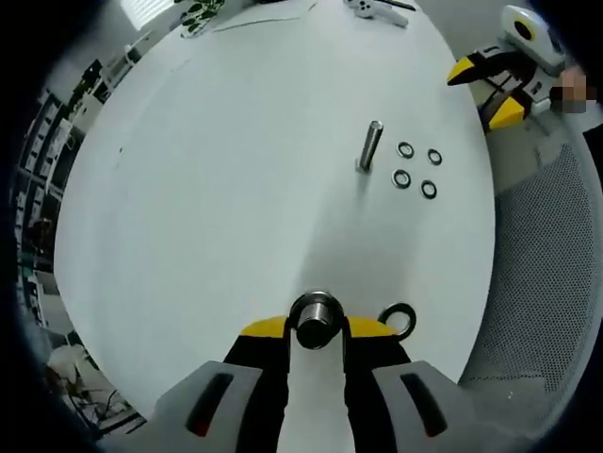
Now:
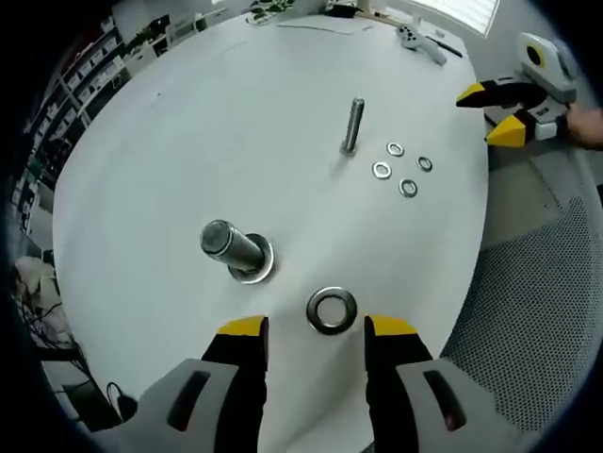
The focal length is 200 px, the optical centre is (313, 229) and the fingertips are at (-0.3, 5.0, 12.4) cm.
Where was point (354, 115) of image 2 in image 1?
[372, 138]
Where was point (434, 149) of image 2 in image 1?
[436, 136]
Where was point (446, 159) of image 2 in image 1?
[449, 145]
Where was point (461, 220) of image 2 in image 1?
[476, 205]
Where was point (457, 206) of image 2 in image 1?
[470, 192]
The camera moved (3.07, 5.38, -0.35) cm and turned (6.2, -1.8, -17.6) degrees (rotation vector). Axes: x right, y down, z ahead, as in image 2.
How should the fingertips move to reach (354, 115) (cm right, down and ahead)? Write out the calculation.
In image 1: (372, 138)
Lens distortion: too large to triangulate
Depth ~ 13.5 cm
Right of the camera ~ 3.2 cm
Down from the camera ~ -8.8 cm
From the fingertips = (right, down, depth) - fingertips = (3.2, -8.8, 13.5) - (-0.3, 5.0, 12.4) = (3.5, -13.8, 1.1) cm
Between the fingers? no
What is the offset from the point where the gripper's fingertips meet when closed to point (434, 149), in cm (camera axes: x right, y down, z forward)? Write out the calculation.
In image 1: (436, 136)
Lens distortion: too large to triangulate
Depth ~ 18.6 cm
Right of the camera ~ 13.9 cm
Down from the camera ~ -9.2 cm
From the fingertips = (right, down, depth) - fingertips = (13.9, -9.2, 18.6) - (-0.3, 5.0, 12.4) = (14.2, -14.2, 6.2) cm
Between the fingers? no
